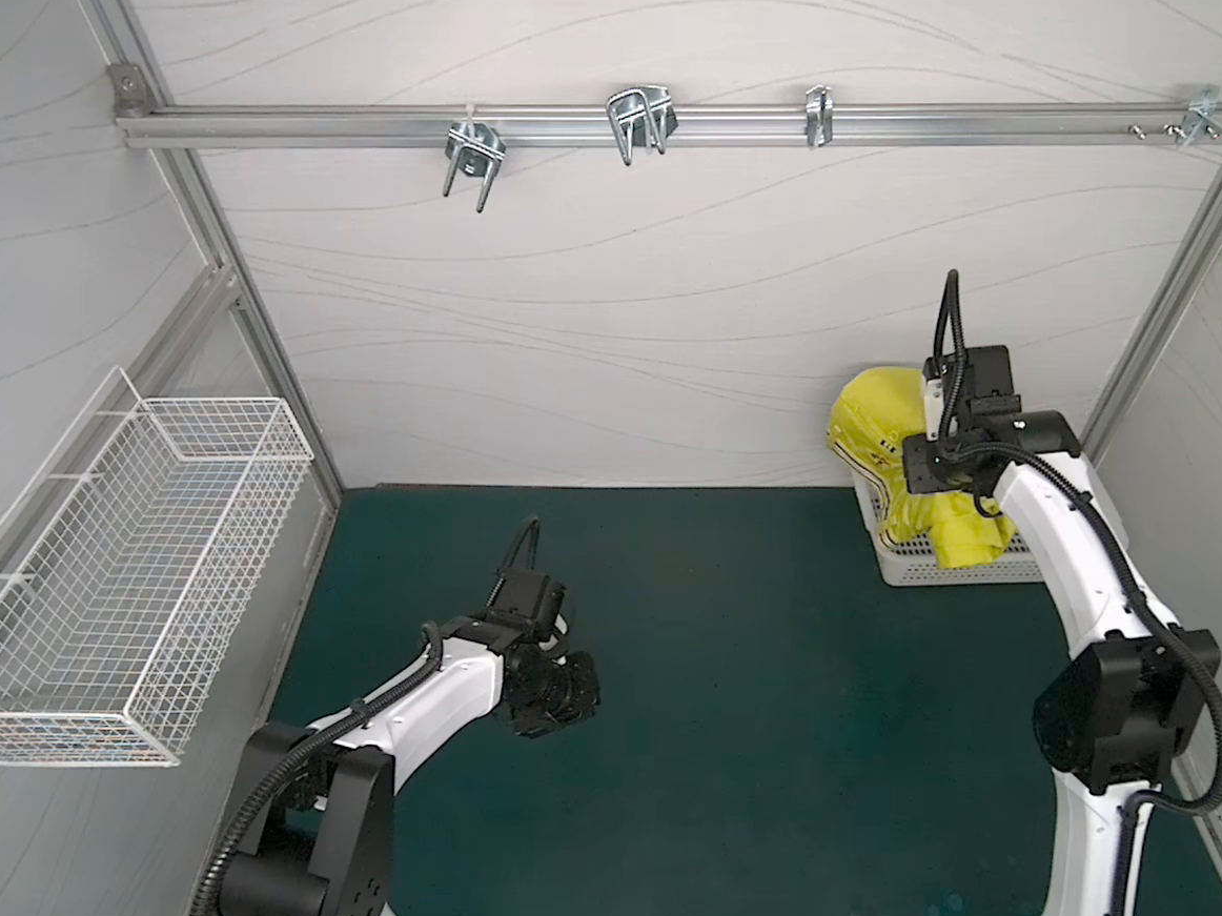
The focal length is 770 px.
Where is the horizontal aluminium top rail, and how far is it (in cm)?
(610, 126), 68.5 cm
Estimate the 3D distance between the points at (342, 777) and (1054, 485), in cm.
56.5
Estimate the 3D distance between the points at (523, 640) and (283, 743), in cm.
23.6
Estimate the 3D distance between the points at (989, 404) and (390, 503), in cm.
92.7
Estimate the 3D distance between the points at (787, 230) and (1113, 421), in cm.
58.0
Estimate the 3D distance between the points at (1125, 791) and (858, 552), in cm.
53.2
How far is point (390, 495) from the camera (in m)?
1.253
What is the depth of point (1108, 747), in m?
0.572
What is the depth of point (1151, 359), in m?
1.043
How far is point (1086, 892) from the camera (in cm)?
62.4
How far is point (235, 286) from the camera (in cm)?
94.9
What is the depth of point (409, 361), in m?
1.080
